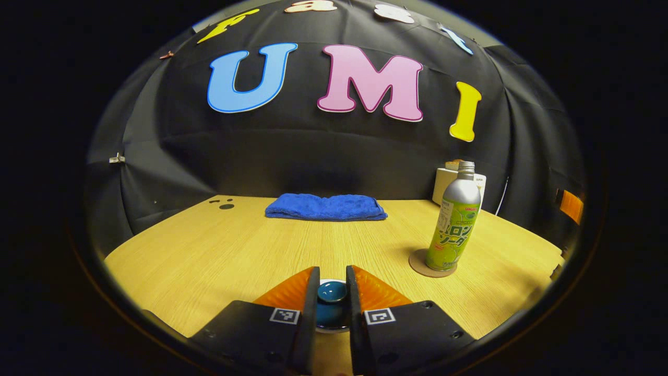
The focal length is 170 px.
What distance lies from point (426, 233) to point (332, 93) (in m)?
0.55

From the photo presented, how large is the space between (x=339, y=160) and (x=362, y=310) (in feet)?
1.75

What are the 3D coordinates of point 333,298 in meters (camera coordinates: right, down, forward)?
(0.000, 0.090, 0.096)

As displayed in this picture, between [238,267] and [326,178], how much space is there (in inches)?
17.41

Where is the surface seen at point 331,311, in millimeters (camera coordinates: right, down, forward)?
(-1, 96, 86)

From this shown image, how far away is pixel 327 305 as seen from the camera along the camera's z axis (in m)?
0.09

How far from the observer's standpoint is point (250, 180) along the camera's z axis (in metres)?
0.58

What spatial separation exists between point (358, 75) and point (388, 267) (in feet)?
2.01

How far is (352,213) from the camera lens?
48.0 cm

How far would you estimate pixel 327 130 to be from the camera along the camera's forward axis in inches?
20.32

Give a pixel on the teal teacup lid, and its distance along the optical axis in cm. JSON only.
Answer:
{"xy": [332, 293], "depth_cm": 10.2}

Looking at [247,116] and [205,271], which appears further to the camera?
[247,116]

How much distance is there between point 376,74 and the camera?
16.70 inches

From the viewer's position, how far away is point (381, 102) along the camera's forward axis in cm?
47.6

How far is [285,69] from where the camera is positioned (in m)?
0.40

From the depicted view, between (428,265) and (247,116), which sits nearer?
(428,265)

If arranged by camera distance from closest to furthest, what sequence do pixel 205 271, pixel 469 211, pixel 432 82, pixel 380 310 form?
1. pixel 380 310
2. pixel 469 211
3. pixel 205 271
4. pixel 432 82

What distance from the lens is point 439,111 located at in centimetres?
47.5

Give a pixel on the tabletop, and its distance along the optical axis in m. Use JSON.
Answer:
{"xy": [219, 250], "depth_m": 0.255}
